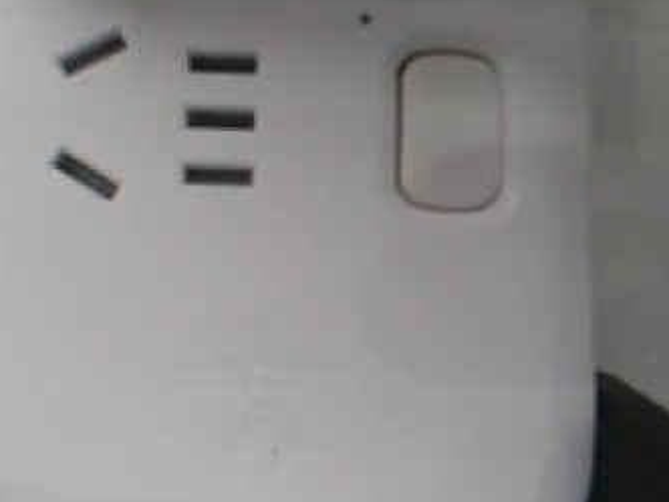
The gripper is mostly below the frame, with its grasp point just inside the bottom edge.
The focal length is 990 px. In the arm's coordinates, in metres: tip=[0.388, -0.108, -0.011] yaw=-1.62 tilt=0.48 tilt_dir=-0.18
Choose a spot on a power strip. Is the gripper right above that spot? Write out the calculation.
Power strip: pixel (260, 297)
Where the gripper would land: (264, 485)
Gap right in the image ≈ -0.002 m
Gap up in the image ≈ 0.022 m
Image right, in the arm's axes = (cos(yaw), sin(yaw)) = (cos(-1.62), sin(-1.62)) = (-0.049, -0.999)
Image up, in the arm's axes = (-sin(yaw), cos(yaw)) = (0.999, -0.049)
Move = gap right × image right + gap up × image up = -0.002 × (-0.049, -0.999) + 0.022 × (0.999, -0.049) = (0.022, 0.001) m
Goal = tip + move = (0.388, -0.108) + (0.022, 0.001) = (0.410, -0.107) m
Distance to move = √(0.022² + 0.001²) = 0.022 m
Lined up (within 0.02 m)? 0.022 ≥ 0.02, so no
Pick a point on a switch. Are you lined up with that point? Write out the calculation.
Switch: pixel (448, 89)
Where the gripper would land: (264, 485)
Gap right in the image ≈ 0.019 m
Gap up in the image ≈ 0.045 m
Image right, in the arm's axes = (cos(yaw), sin(yaw)) = (cos(-1.62), sin(-1.62)) = (-0.049, -0.999)
Image up, in the arm's axes = (-sin(yaw), cos(yaw)) = (0.999, -0.049)
Move = gap right × image right + gap up × image up = 0.019 × (-0.049, -0.999) + 0.045 × (0.999, -0.049) = (0.044, -0.021) m
Goal = tip + move = (0.388, -0.108) + (0.044, -0.021) = (0.432, -0.129) m
Distance to move = √(0.044² + (-0.021)²) = 0.049 m
Lined up (within 0.02 m)? 0.049 ≥ 0.02, so no
